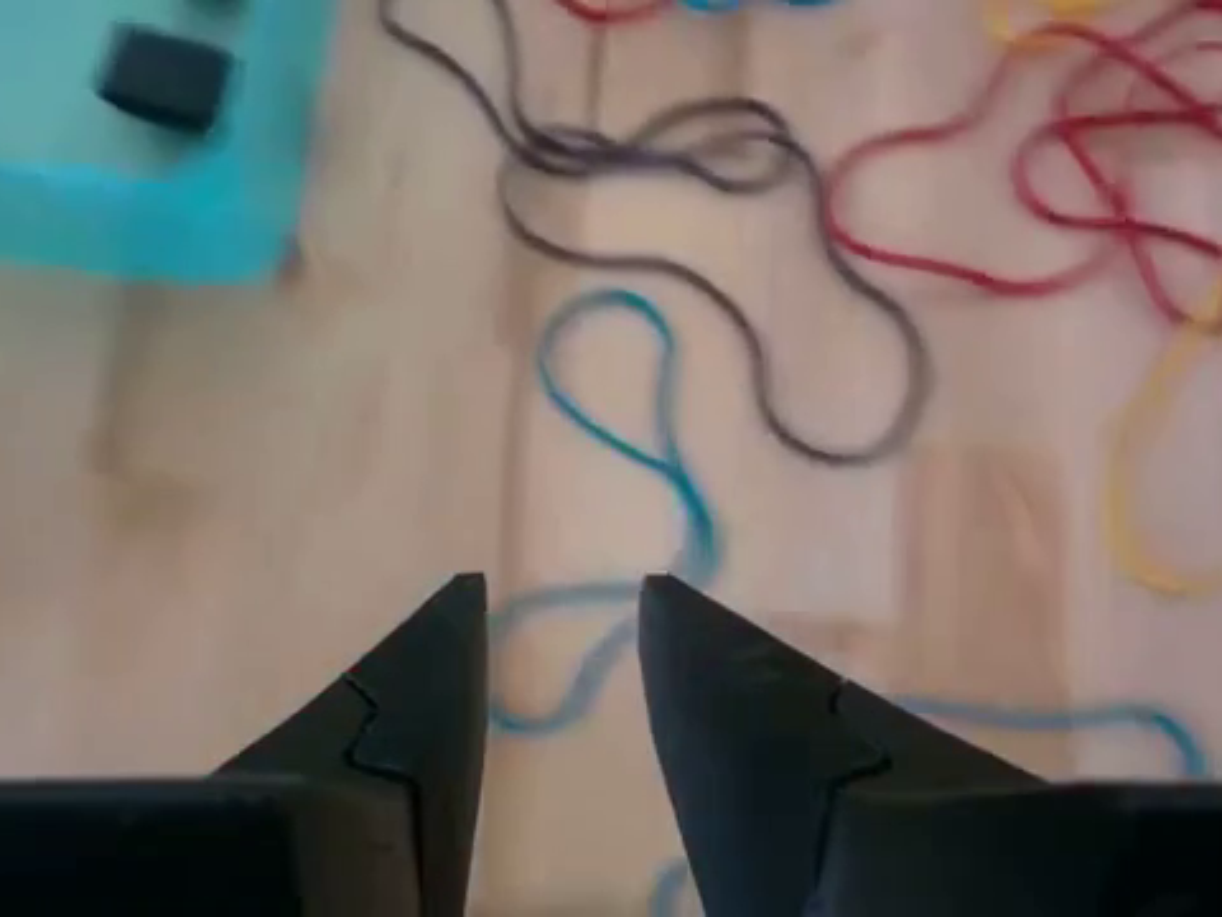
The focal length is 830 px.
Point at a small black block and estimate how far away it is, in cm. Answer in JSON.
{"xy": [164, 77], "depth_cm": 22.8}
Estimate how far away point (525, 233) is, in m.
0.23
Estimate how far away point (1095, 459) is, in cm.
21.5
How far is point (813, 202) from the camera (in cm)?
23.4
